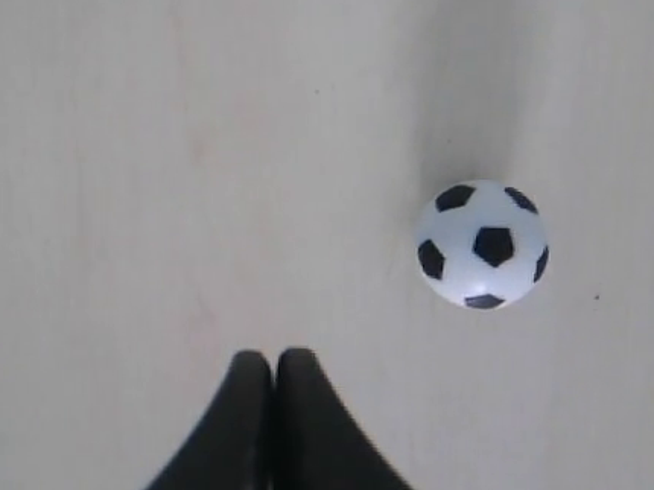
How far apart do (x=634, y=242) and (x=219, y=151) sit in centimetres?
12.9

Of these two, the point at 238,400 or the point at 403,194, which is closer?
the point at 238,400

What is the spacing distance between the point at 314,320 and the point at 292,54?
79 millimetres

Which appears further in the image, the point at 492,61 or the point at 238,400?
the point at 492,61

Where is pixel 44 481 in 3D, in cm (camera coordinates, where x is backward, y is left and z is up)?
(-22.7, 8.5, -7.1)

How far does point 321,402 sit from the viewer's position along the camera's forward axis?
0.10m

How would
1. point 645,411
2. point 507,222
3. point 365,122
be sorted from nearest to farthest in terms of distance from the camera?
point 507,222 → point 365,122 → point 645,411

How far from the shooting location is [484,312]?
234mm

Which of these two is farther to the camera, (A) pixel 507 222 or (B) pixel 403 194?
(B) pixel 403 194

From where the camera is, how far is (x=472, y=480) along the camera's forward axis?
0.804 feet

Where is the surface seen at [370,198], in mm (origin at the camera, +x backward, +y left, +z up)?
(-223, -13, 14)

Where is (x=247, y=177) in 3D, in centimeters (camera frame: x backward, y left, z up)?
(-21.6, 2.3, 2.0)

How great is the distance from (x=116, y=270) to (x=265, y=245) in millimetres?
44

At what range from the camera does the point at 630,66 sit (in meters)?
0.23

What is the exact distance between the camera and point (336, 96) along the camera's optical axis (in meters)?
0.21

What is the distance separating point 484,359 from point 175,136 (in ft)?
0.38

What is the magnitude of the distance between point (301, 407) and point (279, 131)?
0.427ft

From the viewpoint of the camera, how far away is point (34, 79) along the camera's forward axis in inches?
7.98

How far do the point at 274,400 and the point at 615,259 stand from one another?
16.8 cm

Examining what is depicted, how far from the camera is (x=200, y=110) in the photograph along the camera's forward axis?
21.1 cm

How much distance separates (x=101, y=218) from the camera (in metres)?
0.21

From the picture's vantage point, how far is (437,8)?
0.700 feet

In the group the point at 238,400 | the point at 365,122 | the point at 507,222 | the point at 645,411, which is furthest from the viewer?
the point at 645,411
